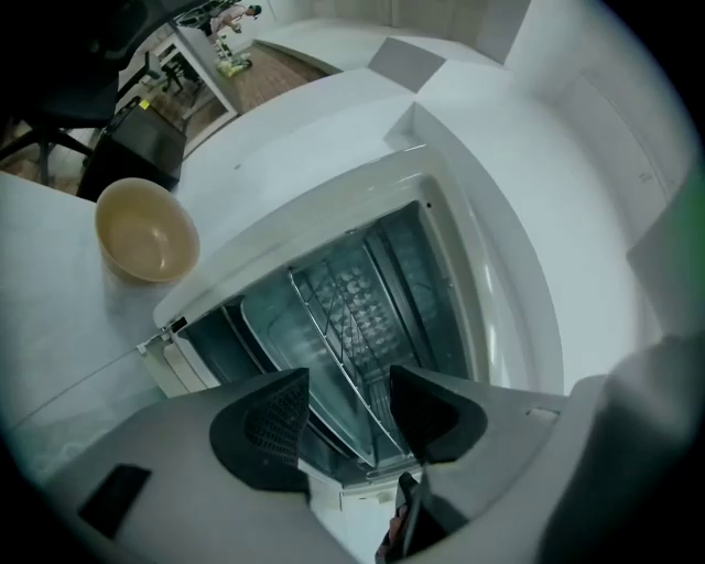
[request] Find the distance between the surface at (251,350) and the camera.
1) 7.7 centimetres
2) 16.4 centimetres
[reply] 2)
[request] Find the distance between the surface at (391,331) and the camera.
1) 22.0 centimetres
2) 36.6 centimetres
[reply] 2)
[request] Find the distance between the surface at (296,236) and the camera.
1) 56.7 centimetres
2) 8.3 centimetres
3) 15.8 centimetres
4) 29.9 centimetres
[reply] 2)
[request] Find the distance between the surface at (364,169) and the camera.
1) 7.6 centimetres
2) 17.4 centimetres
3) 11.5 centimetres
4) 26.4 centimetres
[reply] 1)
[request] Find the distance between the surface at (469,263) and the camera.
1) 17.8 centimetres
2) 8.7 centimetres
[reply] 2)
